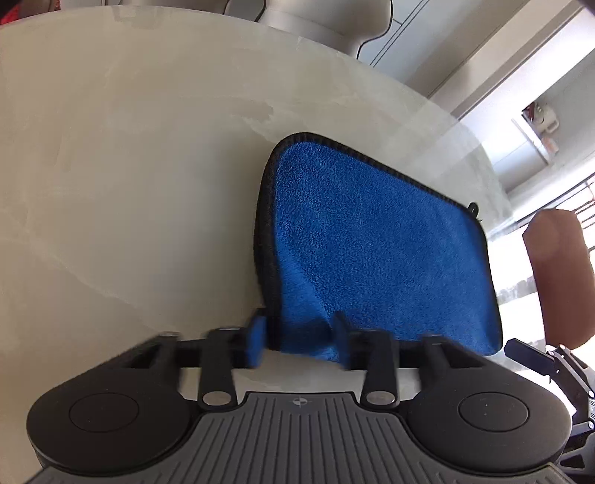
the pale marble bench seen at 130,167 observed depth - 6.3in.
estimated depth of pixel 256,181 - 7.9in.
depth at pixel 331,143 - 9.2in.
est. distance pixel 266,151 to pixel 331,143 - 2.4in.
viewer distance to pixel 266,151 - 8.5in.
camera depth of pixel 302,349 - 6.1in.
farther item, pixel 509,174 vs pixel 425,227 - Pixel 509,174.
